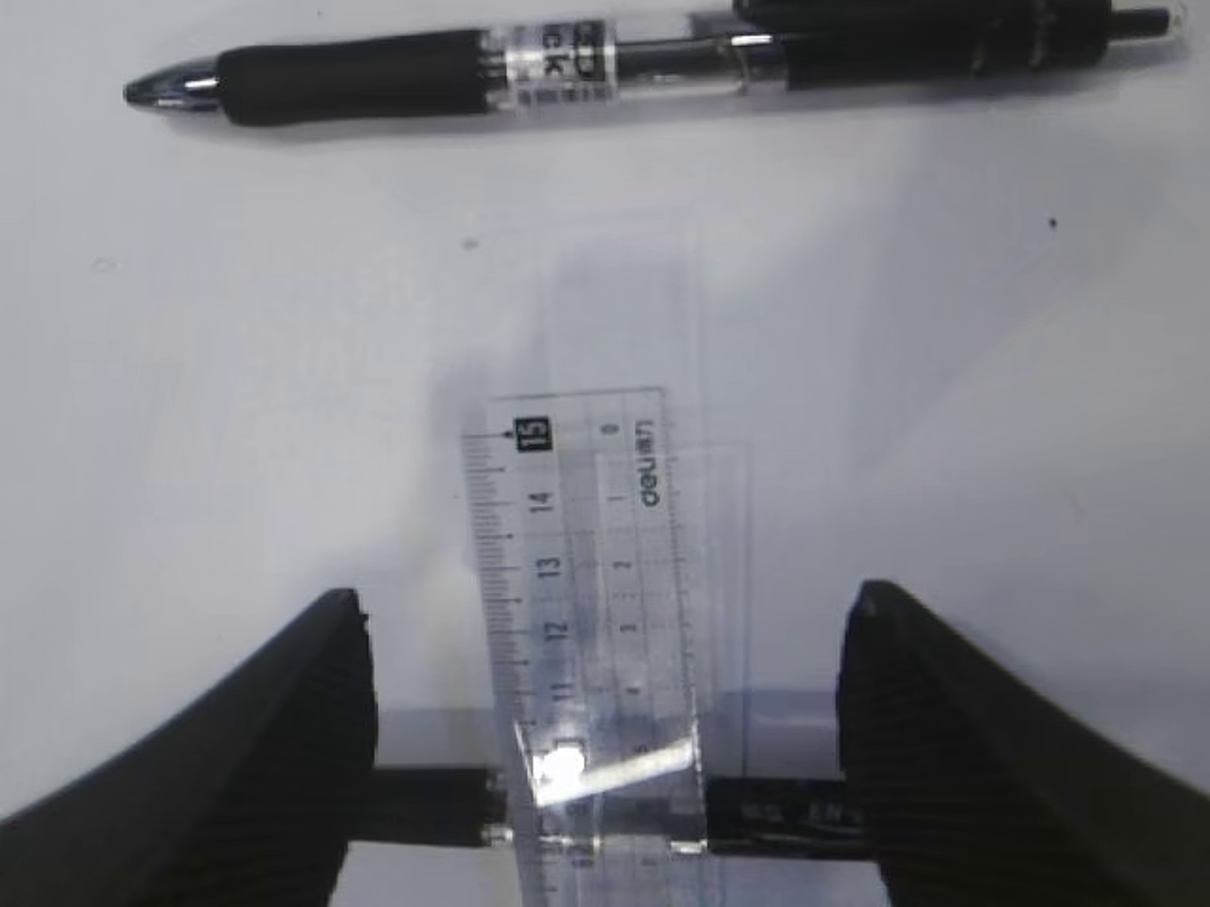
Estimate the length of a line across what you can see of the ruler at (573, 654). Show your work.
Actual size ≈ 2.9 cm
Edges: (491, 664), (688, 642)
Size in pixels = √((688 - 491)² + (664 - 642)²) = 198 px
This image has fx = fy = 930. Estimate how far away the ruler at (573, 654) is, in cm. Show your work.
Distance = focal length × actual size / size in pixels = 930 × 2.9 / 198 = 13.6 cm
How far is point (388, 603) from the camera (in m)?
0.15
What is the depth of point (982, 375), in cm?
14.1
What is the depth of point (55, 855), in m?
0.07
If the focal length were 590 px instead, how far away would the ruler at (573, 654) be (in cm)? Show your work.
Distance = focal length × actual size / size in pixels = 590 × 2.9 / 198 = 8.6 cm
